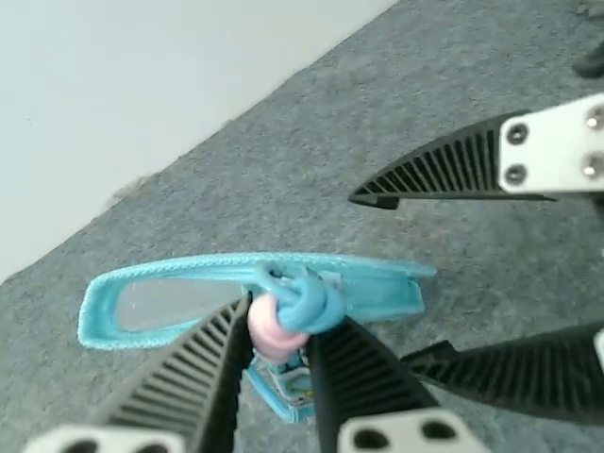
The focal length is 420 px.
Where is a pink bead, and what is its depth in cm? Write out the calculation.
Position in the image: (276, 343)
Edge pixels: (250, 306), (291, 352)
Span in pixels = sqrt((291 - 250)^2 + (352 - 306)^2) = 62 px
Physical span: about 1.6 cm
Distance = focal length * physical span / span in pixels = 420 * 1.6 / 62 = 10.8 cm
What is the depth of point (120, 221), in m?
0.441
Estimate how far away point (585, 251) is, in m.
0.273
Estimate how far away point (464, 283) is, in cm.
28.7
